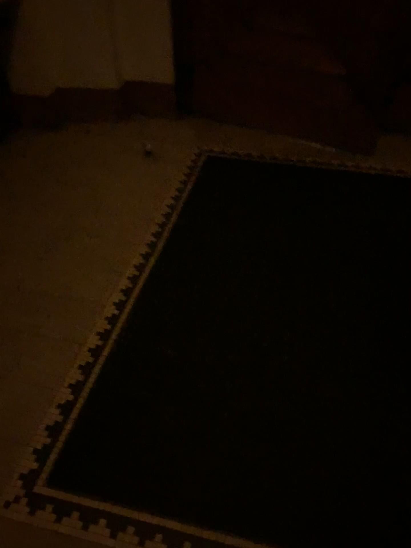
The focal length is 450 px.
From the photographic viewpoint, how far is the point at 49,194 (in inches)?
94.4

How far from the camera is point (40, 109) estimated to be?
292 centimetres

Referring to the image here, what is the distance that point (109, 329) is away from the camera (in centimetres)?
173

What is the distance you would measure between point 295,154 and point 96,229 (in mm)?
1273

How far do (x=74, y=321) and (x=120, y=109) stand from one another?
180cm

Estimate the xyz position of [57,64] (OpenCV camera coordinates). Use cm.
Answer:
(-92, -127, 282)

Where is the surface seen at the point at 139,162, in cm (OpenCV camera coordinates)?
(-38, -61, 263)

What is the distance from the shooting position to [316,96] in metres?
2.60

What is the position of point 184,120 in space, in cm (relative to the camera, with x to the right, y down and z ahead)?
(-14, -99, 303)

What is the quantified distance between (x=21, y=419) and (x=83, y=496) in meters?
0.35

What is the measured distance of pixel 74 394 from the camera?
1.52 m

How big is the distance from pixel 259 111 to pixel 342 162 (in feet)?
2.07

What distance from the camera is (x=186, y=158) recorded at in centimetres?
267

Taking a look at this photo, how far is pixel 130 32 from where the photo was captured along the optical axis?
2.81m

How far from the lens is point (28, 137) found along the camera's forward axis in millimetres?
2869

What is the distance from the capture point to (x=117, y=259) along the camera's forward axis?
2021 millimetres

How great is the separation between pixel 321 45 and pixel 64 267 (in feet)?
5.81
